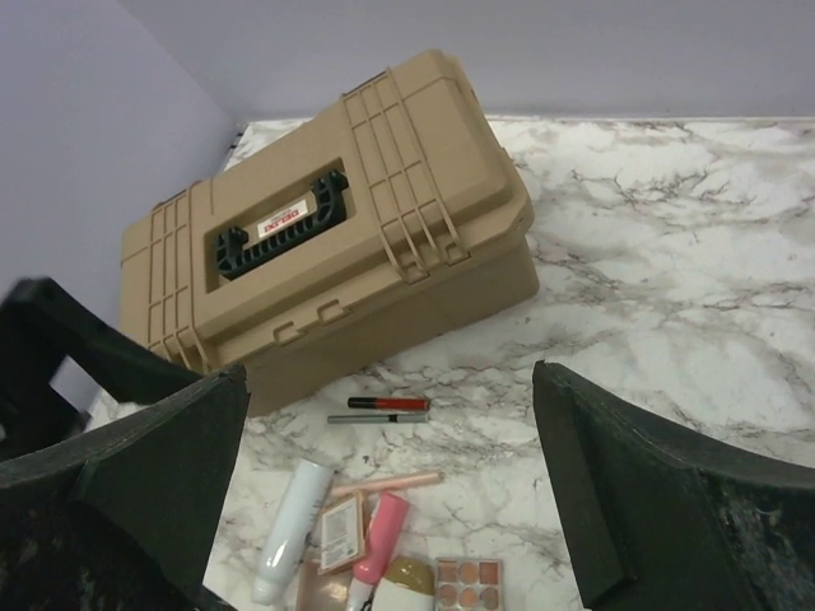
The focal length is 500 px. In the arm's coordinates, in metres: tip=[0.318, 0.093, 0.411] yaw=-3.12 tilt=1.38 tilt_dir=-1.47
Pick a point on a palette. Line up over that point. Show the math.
Palette: at (467, 582)
Spot straight below the gripper: (570, 510)
Gap right in the image: about -0.104 m
Gap up in the image: about -0.059 m
Image right, in the arm's axes = (cos(yaw), sin(yaw)) = (cos(-3.12), sin(-3.12)) = (-1.000, -0.022)
Image up, in the arm's axes = (-sin(yaw), cos(yaw)) = (0.022, -1.000)
Move = gap right * image right + gap up * image up = -0.104 * (-1.000, -0.022) + (-0.059) * (0.022, -1.000) = (0.103, 0.061) m
Goal = tip + move = (0.318, 0.093) + (0.103, 0.061) = (0.421, 0.154) m
Length of the move = sqrt(0.103^2 + 0.061^2) = 0.120 m
Lined up before moving (within 0.02 m)? 0.120 >= 0.02, so no
